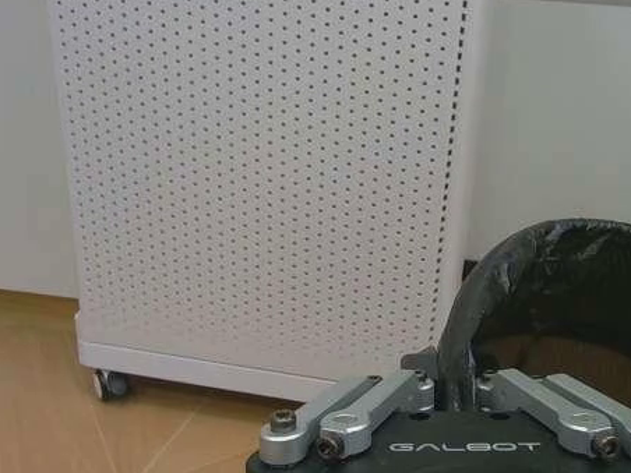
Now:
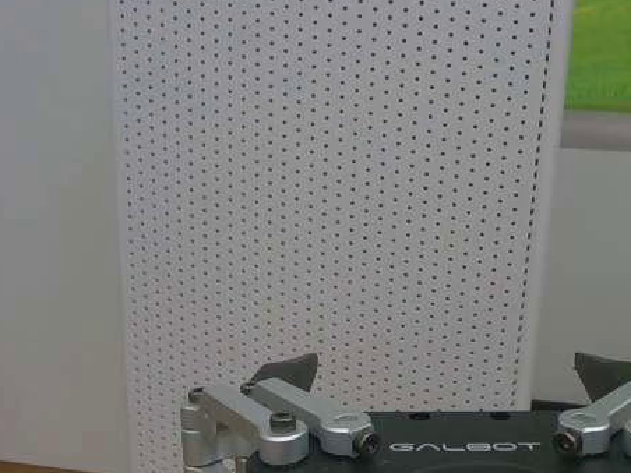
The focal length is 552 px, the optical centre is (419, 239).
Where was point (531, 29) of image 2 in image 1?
out of view
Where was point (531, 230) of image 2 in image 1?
out of view
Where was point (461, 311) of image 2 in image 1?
[397, 86]
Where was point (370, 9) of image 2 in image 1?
out of view
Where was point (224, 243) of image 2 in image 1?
[157, 17]
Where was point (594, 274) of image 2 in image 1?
[557, 134]
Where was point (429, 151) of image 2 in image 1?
out of view
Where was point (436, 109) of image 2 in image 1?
out of view
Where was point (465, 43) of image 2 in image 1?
out of view
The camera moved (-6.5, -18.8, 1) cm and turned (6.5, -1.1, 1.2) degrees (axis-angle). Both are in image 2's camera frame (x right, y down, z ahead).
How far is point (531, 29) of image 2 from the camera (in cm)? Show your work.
Same point in image 1: out of view, so can't triangulate
Depth by eye ≈ 58.0 cm
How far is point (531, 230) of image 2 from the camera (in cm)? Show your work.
Same point in image 1: out of view, so can't triangulate
Depth by eye ≈ 62.1 cm
